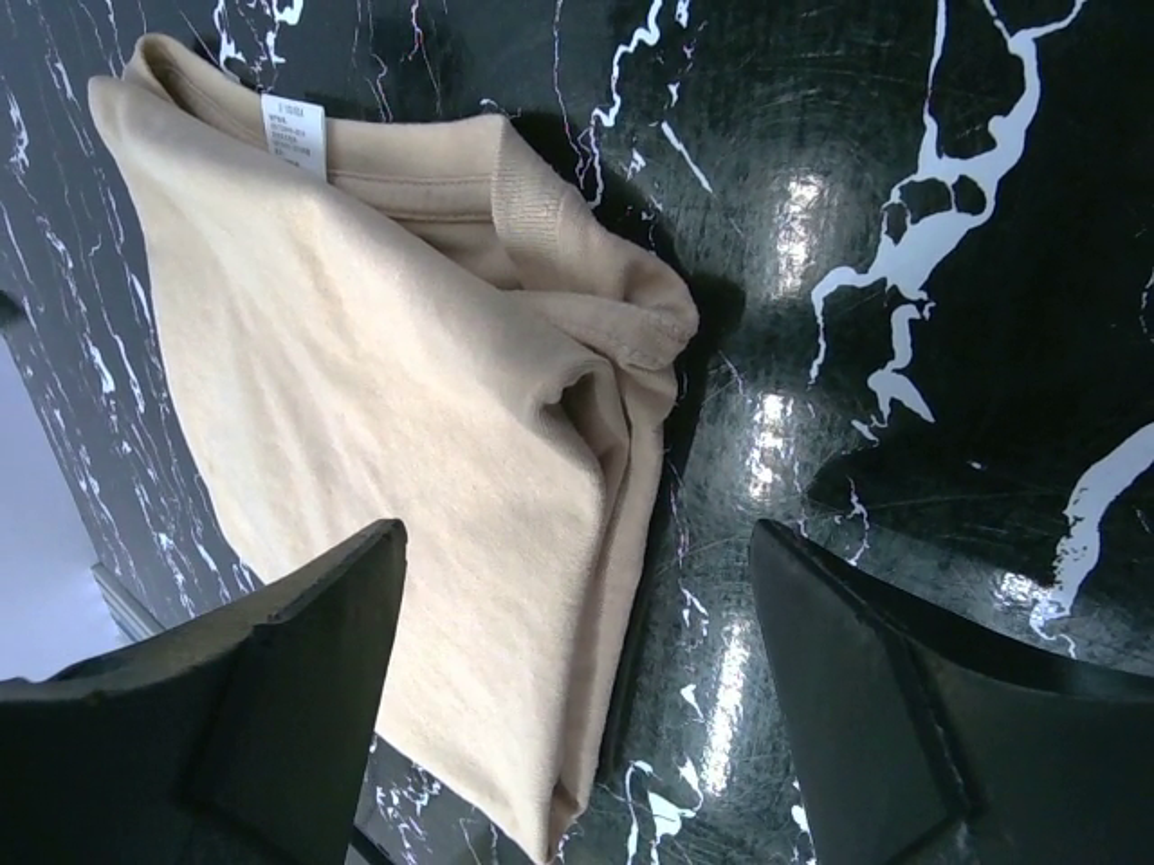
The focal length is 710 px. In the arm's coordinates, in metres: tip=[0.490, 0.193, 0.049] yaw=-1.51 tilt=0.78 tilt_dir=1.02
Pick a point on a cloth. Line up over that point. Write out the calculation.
Cloth: pixel (415, 337)
Where the gripper would land: (643, 485)
Offset right in the image ≈ -0.055 m
Offset up in the image ≈ 0.030 m
Image right, in the arm's axes = (cos(yaw), sin(yaw)) = (cos(-1.51), sin(-1.51)) = (0.061, -0.998)
Image up, in the arm's axes = (-sin(yaw), cos(yaw)) = (0.998, 0.061)
Move = offset right · image right + offset up · image up = -0.055 · (0.061, -0.998) + 0.030 · (0.998, 0.061) = (0.027, 0.057) m
Goal = tip + move = (0.490, 0.193) + (0.027, 0.057) = (0.517, 0.250) m
Length of the move = √(0.027² + 0.057²) = 0.063 m
Already lined up (within 0.02 m)? 0.063 ≥ 0.02, so no
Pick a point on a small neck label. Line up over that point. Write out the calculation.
Small neck label: pixel (294, 125)
Where the gripper would land: (643, 485)
Offset right in the image ≈ -0.131 m
Offset up in the image ≈ 0.076 m
Image right, in the arm's axes = (cos(yaw), sin(yaw)) = (cos(-1.51), sin(-1.51)) = (0.061, -0.998)
Image up, in the arm's axes = (-sin(yaw), cos(yaw)) = (0.998, 0.061)
Move = offset right · image right + offset up · image up = -0.131 · (0.061, -0.998) + 0.076 · (0.998, 0.061) = (0.068, 0.135) m
Goal = tip + move = (0.490, 0.193) + (0.068, 0.135) = (0.558, 0.328) m
Length of the move = √(0.068² + 0.135²) = 0.151 m
Already lined up (within 0.02 m)? 0.151 ≥ 0.02, so no
